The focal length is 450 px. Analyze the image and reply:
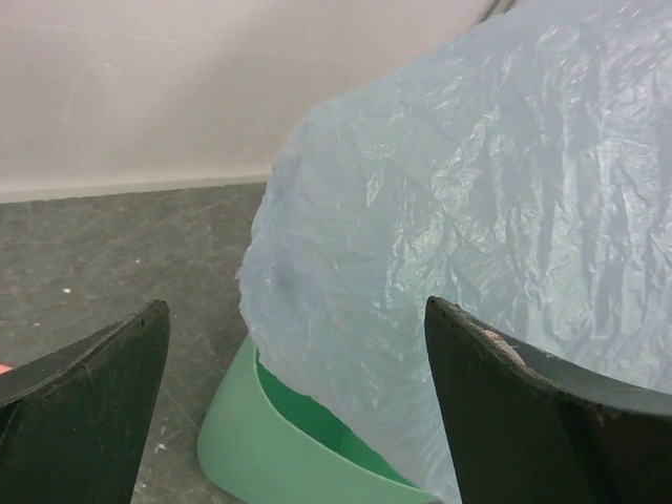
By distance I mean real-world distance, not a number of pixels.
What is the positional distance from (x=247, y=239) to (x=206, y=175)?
14.0 centimetres

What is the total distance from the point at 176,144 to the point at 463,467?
0.661 metres

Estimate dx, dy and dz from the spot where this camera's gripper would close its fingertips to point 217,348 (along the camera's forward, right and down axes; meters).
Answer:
(0.438, -0.143, 0.107)

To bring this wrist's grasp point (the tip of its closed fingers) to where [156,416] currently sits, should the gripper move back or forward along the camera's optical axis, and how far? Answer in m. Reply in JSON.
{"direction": "forward", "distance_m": 0.355}

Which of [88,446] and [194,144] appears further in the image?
[194,144]

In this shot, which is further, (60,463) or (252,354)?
(252,354)

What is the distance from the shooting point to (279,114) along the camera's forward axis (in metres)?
0.739

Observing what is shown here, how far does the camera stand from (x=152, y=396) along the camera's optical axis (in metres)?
0.128

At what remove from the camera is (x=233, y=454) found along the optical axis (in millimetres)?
402

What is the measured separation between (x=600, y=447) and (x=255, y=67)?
661 millimetres

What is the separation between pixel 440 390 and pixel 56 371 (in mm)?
101

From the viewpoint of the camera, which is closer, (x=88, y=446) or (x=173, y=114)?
(x=88, y=446)

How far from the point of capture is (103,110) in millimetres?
567

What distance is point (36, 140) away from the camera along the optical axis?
21.64 inches

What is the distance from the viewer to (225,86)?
2.099 feet

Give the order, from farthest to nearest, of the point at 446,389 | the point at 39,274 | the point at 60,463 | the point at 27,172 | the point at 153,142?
1. the point at 153,142
2. the point at 27,172
3. the point at 39,274
4. the point at 446,389
5. the point at 60,463

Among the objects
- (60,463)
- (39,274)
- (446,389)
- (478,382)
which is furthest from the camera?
(39,274)

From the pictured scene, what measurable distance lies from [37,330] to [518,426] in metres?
0.560

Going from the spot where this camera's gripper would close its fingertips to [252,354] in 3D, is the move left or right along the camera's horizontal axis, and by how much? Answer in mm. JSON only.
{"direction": "left", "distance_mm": 46}

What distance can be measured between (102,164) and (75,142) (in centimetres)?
5.5

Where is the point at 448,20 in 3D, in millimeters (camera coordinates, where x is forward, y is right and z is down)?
(761, 184, -382)

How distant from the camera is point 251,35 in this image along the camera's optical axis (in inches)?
23.42

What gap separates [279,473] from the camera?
14.06 inches

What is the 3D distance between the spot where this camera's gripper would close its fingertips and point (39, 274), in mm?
522

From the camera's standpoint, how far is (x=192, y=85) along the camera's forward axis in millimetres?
608

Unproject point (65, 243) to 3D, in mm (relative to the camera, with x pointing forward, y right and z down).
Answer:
(573, -359, -12)

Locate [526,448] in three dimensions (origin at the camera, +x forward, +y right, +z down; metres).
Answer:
(0.086, 0.035, 0.036)
